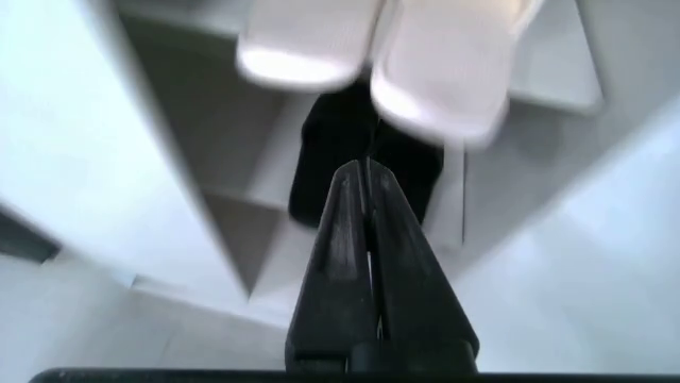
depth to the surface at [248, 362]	65 centimetres
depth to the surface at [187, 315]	68 centimetres
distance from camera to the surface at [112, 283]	70 centimetres
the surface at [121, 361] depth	63 centimetres
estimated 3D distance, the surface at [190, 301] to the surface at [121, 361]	15 centimetres
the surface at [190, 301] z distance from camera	69 centimetres
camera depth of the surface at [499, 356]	66 centimetres
